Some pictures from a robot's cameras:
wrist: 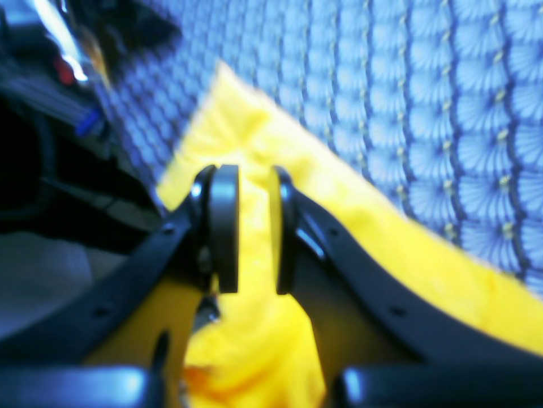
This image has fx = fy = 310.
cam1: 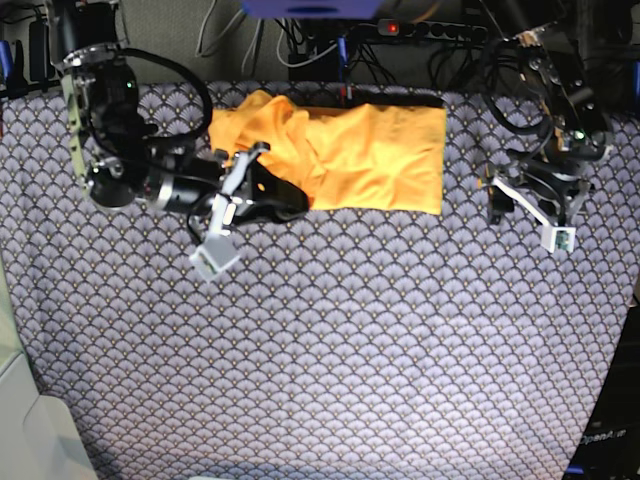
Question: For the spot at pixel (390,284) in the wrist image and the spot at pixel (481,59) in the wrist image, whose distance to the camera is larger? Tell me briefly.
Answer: The spot at pixel (481,59) in the wrist image.

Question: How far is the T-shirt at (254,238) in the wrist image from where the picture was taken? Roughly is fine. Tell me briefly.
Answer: I'd estimate 24 centimeters.

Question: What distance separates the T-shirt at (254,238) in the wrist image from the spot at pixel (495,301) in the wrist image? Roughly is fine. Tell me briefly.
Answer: About 15 centimeters, straight-line.

